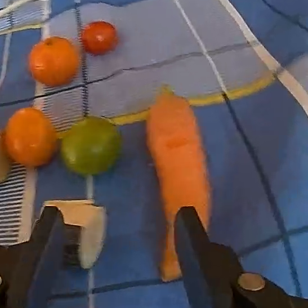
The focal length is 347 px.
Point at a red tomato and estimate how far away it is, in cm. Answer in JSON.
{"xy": [99, 37], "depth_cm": 27.0}
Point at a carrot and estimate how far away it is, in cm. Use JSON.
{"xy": [177, 158], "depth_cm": 16.8}
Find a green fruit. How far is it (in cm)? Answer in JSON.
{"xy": [91, 145], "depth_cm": 18.6}
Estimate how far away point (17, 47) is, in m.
0.318
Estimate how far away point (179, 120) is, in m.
0.180
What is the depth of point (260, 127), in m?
0.189
